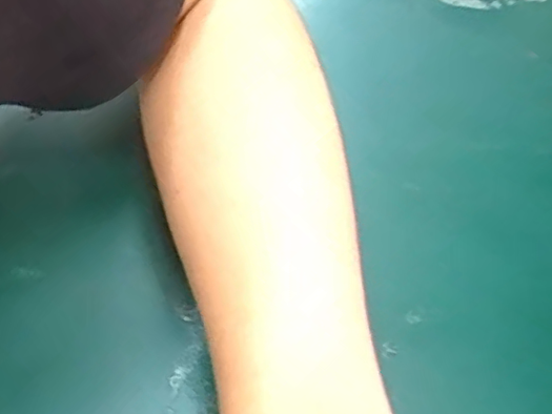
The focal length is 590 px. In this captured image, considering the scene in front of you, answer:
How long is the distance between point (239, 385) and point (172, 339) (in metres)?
0.064

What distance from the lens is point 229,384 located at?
0.183 metres

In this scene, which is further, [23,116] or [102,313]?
[23,116]

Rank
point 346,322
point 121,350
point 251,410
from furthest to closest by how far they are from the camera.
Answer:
1. point 121,350
2. point 346,322
3. point 251,410

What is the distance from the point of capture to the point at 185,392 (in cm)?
22.2

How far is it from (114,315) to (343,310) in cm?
9.4

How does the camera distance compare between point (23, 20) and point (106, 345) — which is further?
point (106, 345)

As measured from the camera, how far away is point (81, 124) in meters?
0.313

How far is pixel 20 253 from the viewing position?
0.251 metres

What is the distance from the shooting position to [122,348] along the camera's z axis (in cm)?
23.0

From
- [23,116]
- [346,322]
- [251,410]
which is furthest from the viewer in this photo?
[23,116]

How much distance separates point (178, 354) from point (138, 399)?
2.3cm

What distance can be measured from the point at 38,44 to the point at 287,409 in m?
0.160

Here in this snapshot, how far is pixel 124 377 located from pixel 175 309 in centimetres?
3.5

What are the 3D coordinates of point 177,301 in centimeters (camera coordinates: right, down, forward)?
(-4.1, 3.9, 24.6)

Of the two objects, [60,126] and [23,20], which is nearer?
[23,20]

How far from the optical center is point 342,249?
0.743 feet

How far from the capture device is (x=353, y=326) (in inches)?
8.25

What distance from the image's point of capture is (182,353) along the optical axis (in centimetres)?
23.2

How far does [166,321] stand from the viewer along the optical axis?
24.0 cm

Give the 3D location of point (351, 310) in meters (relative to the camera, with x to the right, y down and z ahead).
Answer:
(0.026, 0.036, 0.213)

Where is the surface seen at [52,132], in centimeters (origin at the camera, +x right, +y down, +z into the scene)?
(-12.1, -4.0, 31.0)
